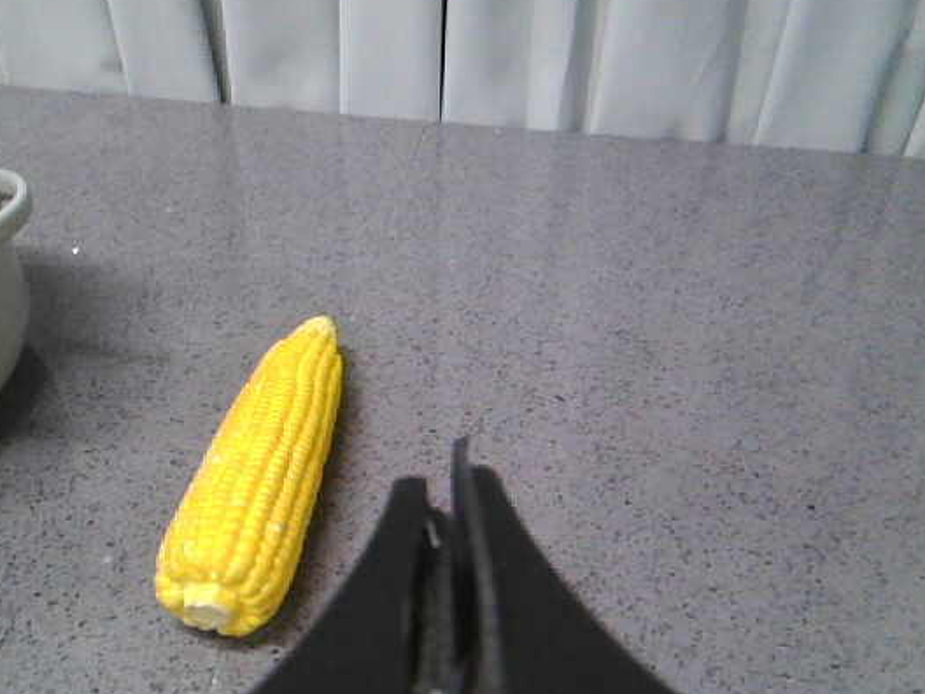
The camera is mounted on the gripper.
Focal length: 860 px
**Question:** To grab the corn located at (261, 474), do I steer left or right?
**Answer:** left

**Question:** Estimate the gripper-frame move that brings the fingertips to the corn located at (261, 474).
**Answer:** left 71 mm / down 112 mm / forward 198 mm

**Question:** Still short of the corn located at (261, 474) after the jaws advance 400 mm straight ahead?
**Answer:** no

